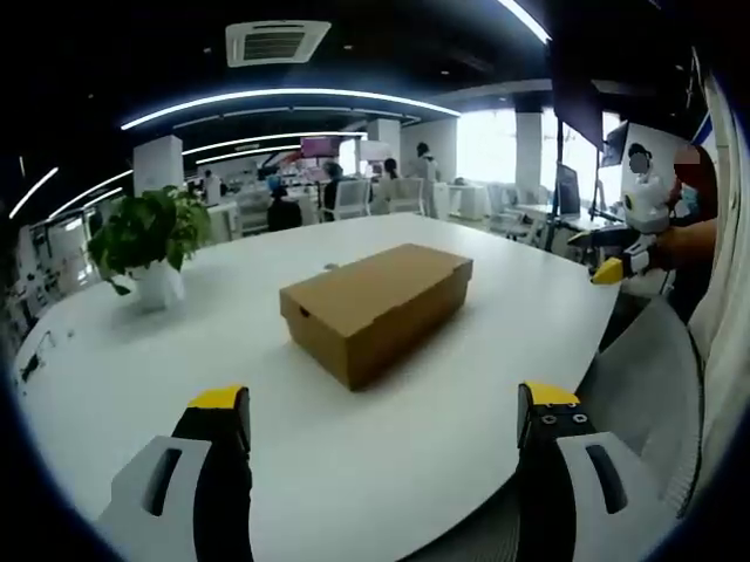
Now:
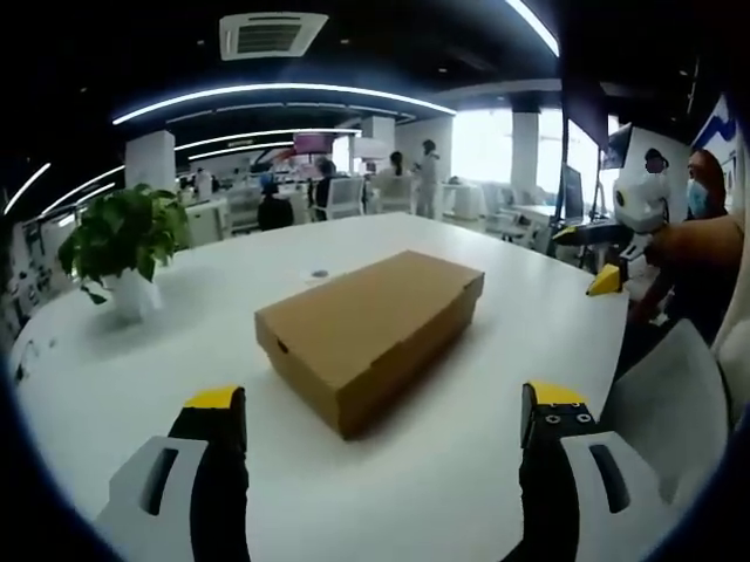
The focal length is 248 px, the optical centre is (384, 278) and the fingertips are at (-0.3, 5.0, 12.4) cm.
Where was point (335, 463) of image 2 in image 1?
[342, 410]
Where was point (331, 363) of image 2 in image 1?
[342, 320]
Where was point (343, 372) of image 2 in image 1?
[351, 326]
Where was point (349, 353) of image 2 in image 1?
[356, 313]
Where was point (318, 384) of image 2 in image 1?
[330, 337]
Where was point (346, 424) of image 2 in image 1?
[353, 374]
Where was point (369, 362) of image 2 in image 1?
[372, 318]
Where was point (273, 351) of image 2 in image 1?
[294, 320]
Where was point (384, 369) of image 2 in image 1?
[384, 328]
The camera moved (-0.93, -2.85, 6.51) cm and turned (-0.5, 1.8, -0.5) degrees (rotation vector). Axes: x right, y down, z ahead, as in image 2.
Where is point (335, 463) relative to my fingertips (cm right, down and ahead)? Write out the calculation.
In image 1: (342, 410)
Lens distortion: too large to triangulate
Depth ≈ 18.5 cm
Right of the camera ≈ -4.6 cm
Down from the camera ≈ 17.6 cm
From the fingertips = (right, down, depth) - fingertips = (-4.6, 17.6, 18.5) - (-0.3, 5.0, 12.4) = (-4.3, 12.6, 6.1) cm
Between the fingers? no
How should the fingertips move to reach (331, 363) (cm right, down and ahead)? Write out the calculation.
In image 1: (342, 320)
Lens distortion: too large to triangulate
Depth ≈ 19.5 cm
Right of the camera ≈ -4.4 cm
Down from the camera ≈ 7.1 cm
From the fingertips = (right, down, depth) - fingertips = (-4.4, 7.1, 19.5) - (-0.3, 5.0, 12.4) = (-4.1, 2.1, 7.1) cm
Between the fingers? no
